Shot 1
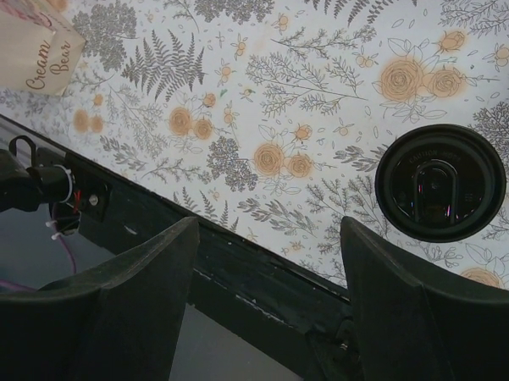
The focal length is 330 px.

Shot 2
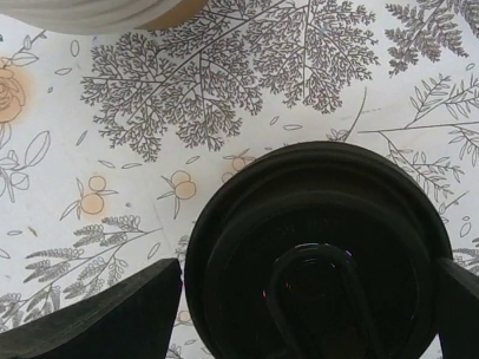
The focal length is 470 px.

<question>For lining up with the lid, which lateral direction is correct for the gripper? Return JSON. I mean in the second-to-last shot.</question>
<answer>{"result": "right"}</answer>
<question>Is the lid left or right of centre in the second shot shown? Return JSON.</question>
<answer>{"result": "right"}</answer>
